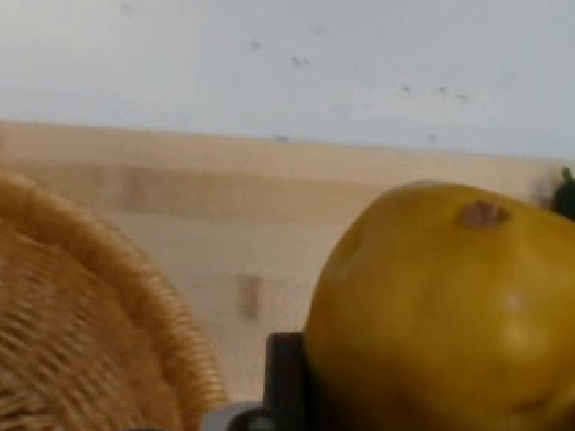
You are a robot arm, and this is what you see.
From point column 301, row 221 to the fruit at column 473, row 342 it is 27.1 cm.
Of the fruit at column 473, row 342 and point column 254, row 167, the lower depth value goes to the fruit at column 473, row 342.
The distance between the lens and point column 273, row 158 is 42.9 cm.
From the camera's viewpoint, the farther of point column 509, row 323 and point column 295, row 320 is point column 295, row 320.
